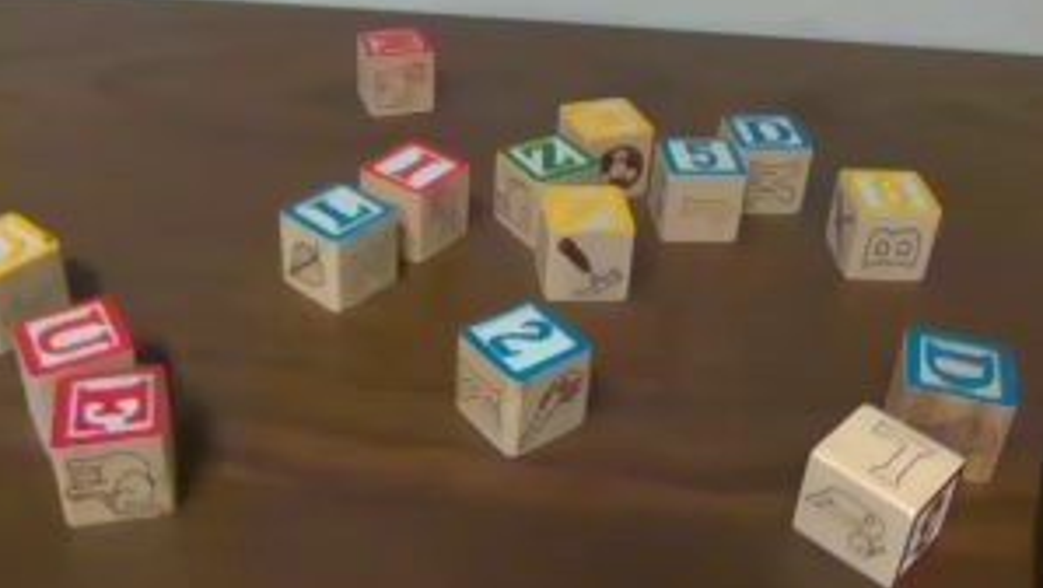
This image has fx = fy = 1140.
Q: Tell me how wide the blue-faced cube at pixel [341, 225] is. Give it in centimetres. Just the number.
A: 4.0
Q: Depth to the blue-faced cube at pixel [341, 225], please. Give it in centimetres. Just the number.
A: 38.7
